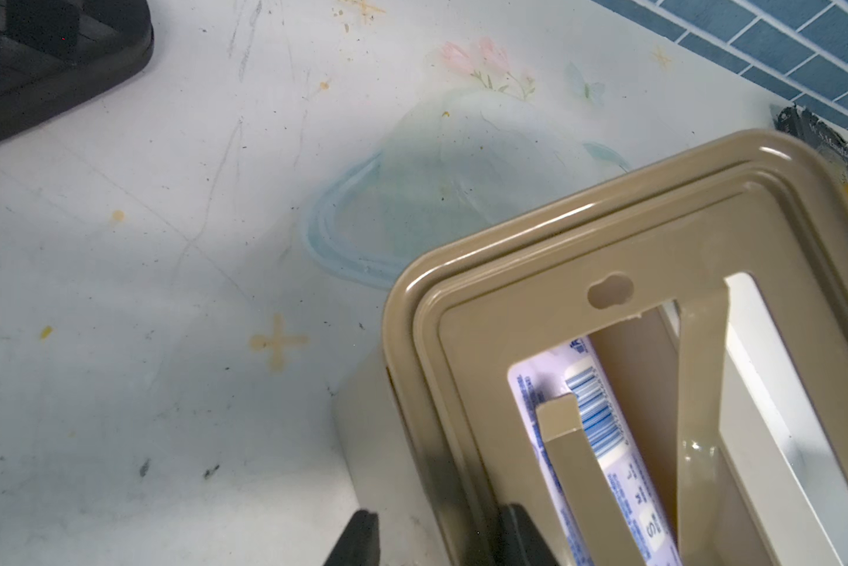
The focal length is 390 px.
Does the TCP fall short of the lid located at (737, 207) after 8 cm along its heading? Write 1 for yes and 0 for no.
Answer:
0
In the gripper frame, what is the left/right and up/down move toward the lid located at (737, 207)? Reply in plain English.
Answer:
To center the lid located at (737, 207) on the tool axis, the gripper moves 8.2 cm to the right and 5.8 cm up.
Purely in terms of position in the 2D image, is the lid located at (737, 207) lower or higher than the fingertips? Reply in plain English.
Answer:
The lid located at (737, 207) is higher in the 2D image.
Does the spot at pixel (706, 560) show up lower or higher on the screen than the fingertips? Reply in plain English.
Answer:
In the picture, the spot at pixel (706, 560) appears lower than the fingertips.
